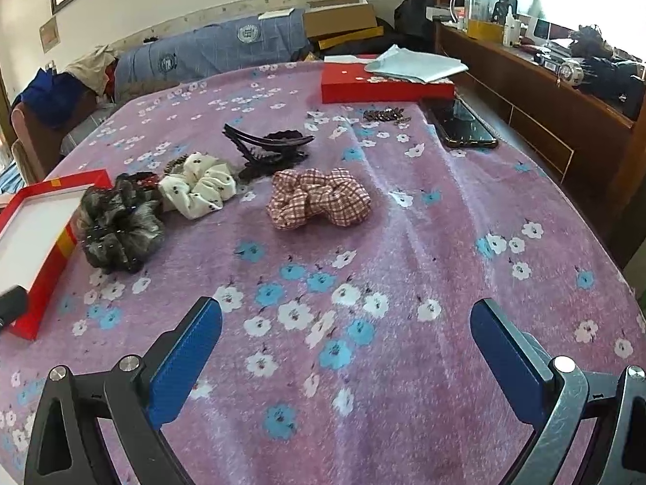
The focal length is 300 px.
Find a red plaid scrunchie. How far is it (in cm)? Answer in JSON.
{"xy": [321, 198], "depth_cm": 24.7}
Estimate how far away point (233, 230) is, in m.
0.261
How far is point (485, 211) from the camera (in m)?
0.273
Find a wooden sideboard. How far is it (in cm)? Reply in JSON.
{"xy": [547, 96], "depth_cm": 44.1}
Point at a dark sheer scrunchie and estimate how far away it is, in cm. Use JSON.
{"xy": [119, 223], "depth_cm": 21.4}
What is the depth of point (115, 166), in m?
0.380
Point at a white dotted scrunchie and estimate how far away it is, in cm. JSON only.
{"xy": [200, 186], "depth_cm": 27.9}
